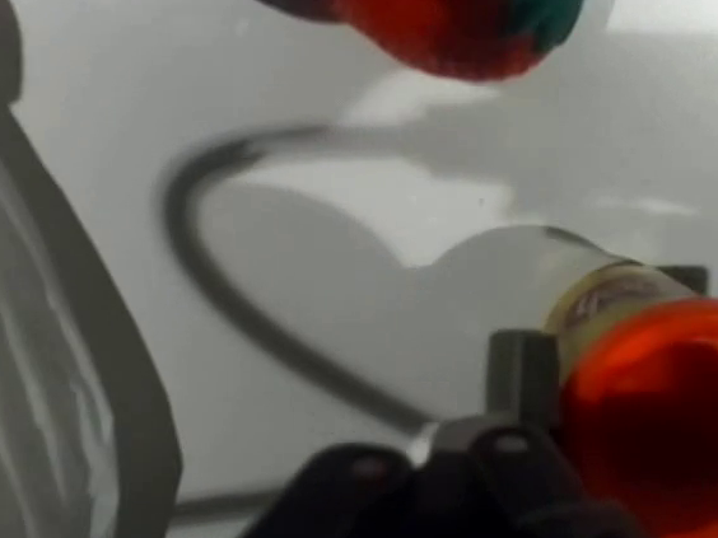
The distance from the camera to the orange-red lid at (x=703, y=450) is 146 millimeters.
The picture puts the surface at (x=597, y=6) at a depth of 186 millimeters.
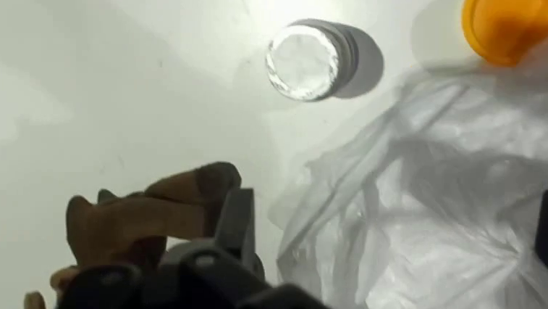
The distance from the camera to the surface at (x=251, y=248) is 140 millimeters.
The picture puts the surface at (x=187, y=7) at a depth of 373 millimeters.
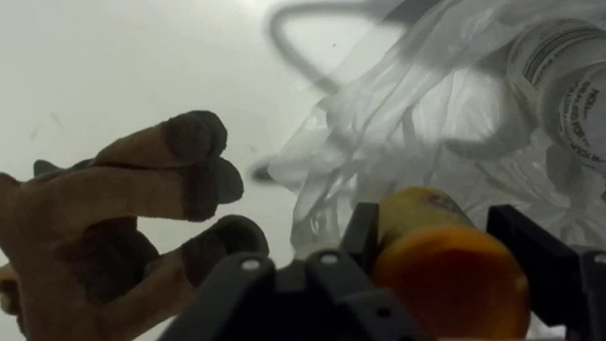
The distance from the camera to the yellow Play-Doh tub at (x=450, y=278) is 131 millimeters.
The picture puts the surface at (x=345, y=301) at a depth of 103 millimeters.
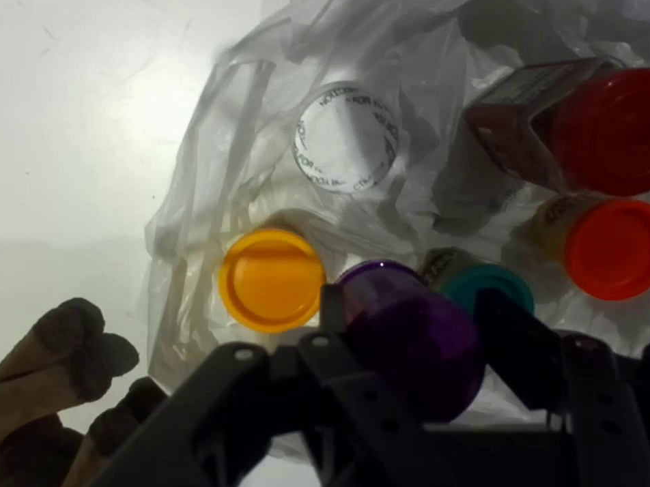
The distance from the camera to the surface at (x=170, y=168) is 274 millimeters.
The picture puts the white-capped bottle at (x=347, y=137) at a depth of 189 millimeters.
